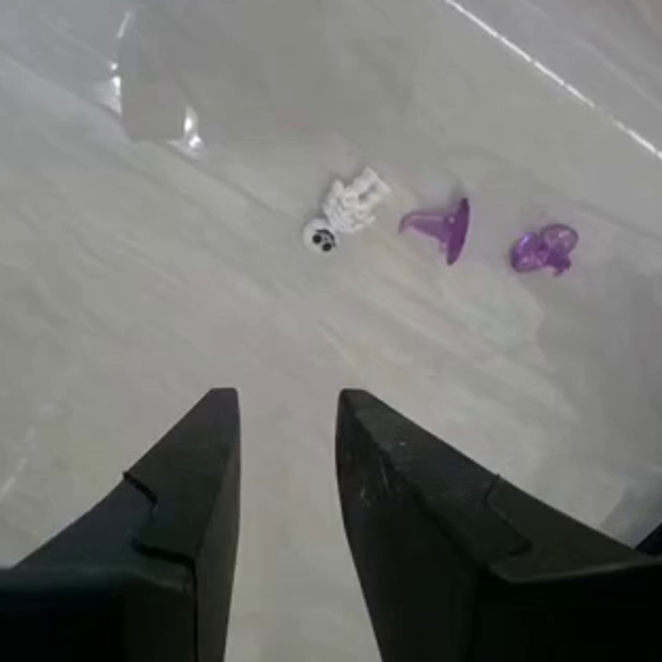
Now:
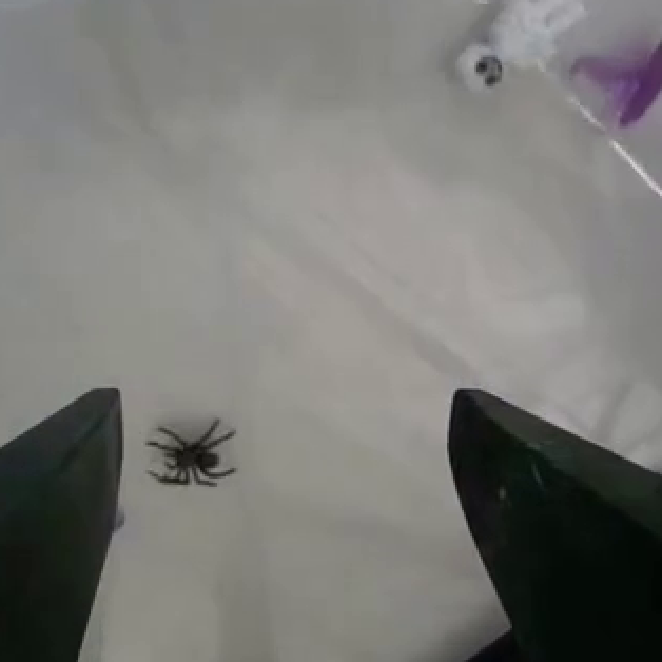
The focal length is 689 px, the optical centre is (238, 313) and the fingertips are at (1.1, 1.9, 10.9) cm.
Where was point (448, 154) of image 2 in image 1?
[313, 301]
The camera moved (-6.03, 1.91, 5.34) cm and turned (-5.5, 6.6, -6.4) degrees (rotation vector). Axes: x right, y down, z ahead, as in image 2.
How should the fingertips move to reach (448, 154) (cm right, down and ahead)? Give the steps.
Match in image 1: (313, 301)
Lens distortion: small
Without the rotation = (313, 301) rotated by (5.5, -6.6, 6.4) degrees = (238, 239)
Parallax in x = 238 − 448 = -210 px
Pixels from centre = 238 − 238 = 0 px
Depth = (focal length × move right − pixels from centre × move ahead) / parallax = (689 × (-6.03) − 0 × 5.34) / (-210) = (-4154.67 − 0) / (-210) = -4154.67 / (-210) = 19.8 cm
Right of the camera = (x − centre x) × depth / focal length = (448 − 238) × 19.8 / 689 = 6.0 cm
Down from the camera = (y − centre y) × depth / focal length = (154 − 313) × 19.8 / 689 = -4.6 cm
Offset = (right, down, depth) − fingertips = (6.0, -4.6, 19.8) − (1.1, 1.9, 10.9) = (4.9, -6.5, 8.9) cm
If I closed now, would that point be between the fingertips? no
